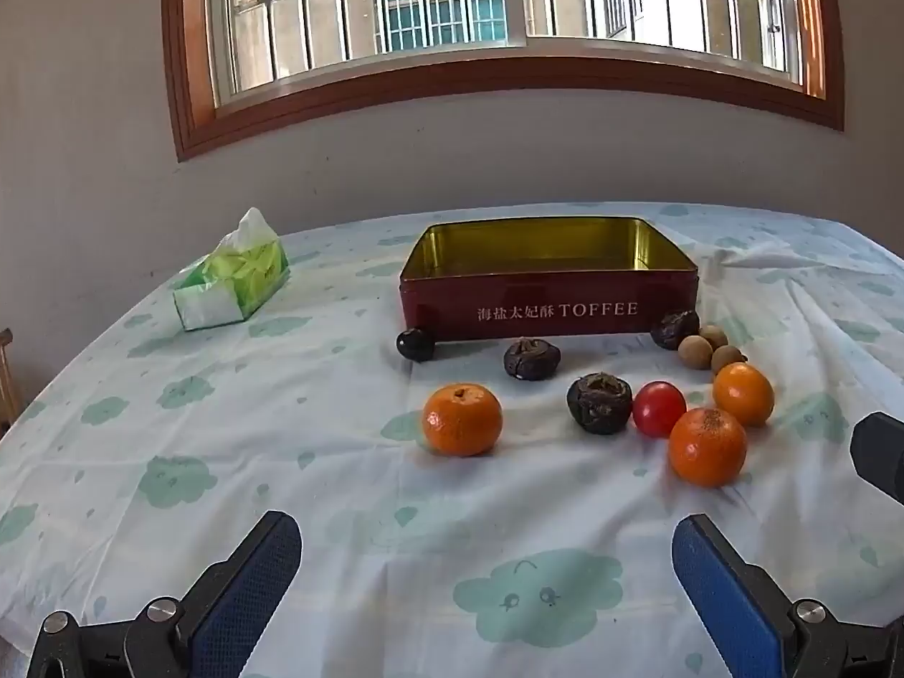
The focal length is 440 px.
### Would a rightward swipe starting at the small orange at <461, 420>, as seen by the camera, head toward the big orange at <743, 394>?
Yes.

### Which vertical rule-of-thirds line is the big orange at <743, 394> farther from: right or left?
Left.

